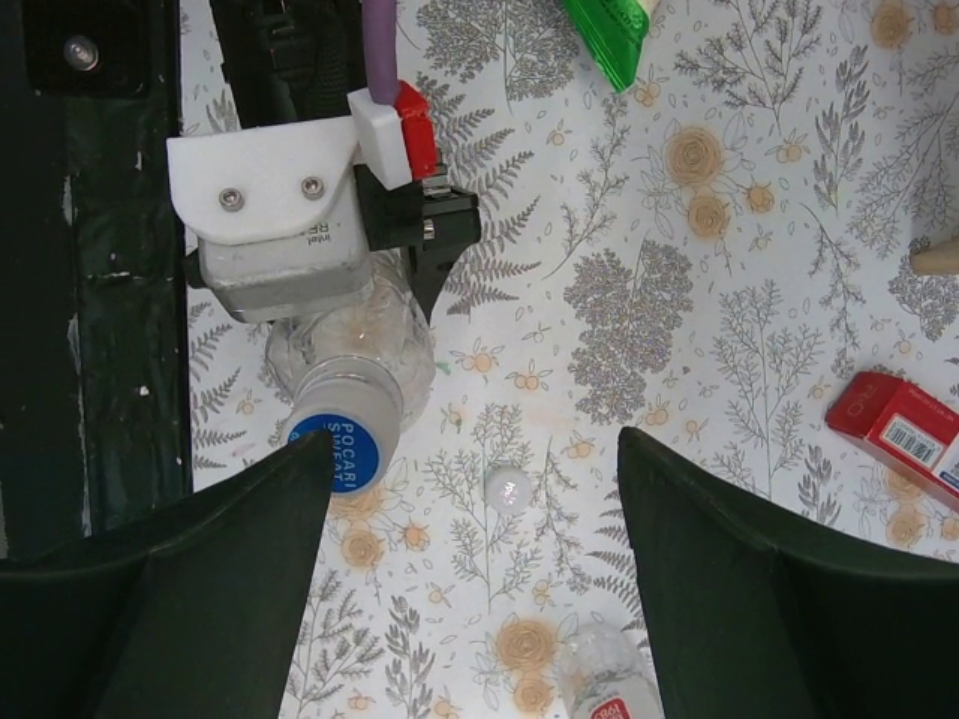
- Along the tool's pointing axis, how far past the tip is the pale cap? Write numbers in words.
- twelve centimetres
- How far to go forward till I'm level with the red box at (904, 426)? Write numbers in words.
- fourteen centimetres
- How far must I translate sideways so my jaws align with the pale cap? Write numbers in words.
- two centimetres to the right
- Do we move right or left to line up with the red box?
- right
